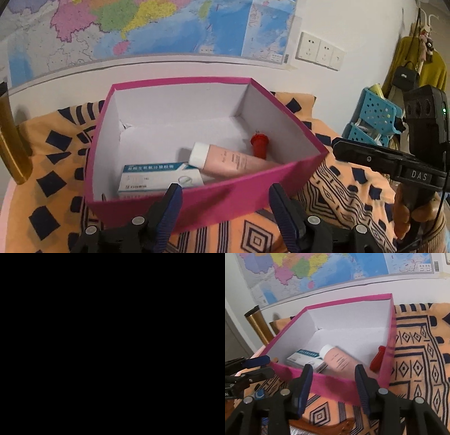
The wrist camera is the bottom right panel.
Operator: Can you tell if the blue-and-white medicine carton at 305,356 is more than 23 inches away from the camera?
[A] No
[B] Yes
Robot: [A] No
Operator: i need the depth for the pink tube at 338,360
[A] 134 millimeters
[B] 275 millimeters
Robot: [B] 275 millimeters
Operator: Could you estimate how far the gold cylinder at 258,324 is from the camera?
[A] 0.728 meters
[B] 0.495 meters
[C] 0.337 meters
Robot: [B] 0.495 meters
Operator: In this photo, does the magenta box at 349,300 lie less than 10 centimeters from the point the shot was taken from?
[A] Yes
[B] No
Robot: [B] No
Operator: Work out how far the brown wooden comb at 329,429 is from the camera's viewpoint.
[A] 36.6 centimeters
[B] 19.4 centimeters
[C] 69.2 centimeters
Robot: [B] 19.4 centimeters
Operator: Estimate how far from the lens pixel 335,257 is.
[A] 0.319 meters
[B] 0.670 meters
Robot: [A] 0.319 meters
